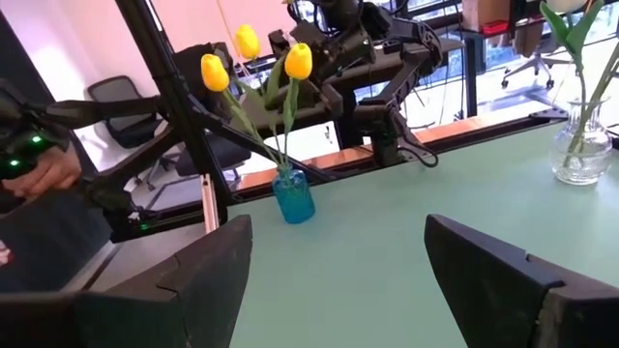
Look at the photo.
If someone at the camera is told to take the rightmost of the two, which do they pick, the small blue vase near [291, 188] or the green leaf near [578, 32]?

the green leaf

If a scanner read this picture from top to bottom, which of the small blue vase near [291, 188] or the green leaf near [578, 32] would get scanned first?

the green leaf

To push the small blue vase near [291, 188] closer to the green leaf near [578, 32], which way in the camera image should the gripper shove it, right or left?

right

